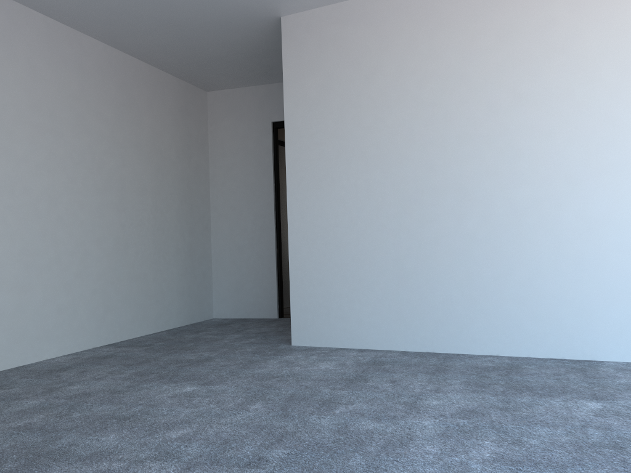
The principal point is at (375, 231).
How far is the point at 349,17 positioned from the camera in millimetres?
3903

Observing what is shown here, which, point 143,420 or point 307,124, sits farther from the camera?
point 307,124

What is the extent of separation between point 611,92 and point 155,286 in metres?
4.11

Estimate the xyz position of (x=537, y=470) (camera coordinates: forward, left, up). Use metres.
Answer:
(1.69, -0.51, -0.75)

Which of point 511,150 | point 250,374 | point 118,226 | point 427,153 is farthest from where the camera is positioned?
point 118,226

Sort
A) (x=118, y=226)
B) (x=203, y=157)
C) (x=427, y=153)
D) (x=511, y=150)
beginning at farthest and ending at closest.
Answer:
(x=203, y=157) → (x=118, y=226) → (x=427, y=153) → (x=511, y=150)

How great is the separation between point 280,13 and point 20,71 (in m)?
1.85

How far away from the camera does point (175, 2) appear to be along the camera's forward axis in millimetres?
3846

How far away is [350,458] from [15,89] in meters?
3.49

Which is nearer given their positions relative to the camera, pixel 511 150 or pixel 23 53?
pixel 511 150

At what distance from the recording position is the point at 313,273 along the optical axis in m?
4.00

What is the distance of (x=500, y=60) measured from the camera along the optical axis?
3.45 meters

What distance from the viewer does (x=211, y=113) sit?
5.98 metres

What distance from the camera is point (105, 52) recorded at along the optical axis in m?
4.53

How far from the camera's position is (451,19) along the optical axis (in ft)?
11.8

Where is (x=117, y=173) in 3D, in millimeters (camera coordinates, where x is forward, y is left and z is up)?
(4611, 2192, 486)

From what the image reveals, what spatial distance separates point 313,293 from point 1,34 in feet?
8.96

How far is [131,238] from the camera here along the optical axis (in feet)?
15.6

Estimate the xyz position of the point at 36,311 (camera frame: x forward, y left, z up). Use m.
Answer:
(3.80, 2.37, -0.57)

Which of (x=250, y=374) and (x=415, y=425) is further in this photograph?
(x=250, y=374)

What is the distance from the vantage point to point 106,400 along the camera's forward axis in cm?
271

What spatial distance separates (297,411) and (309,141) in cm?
220

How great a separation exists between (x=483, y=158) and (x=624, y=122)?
84 centimetres
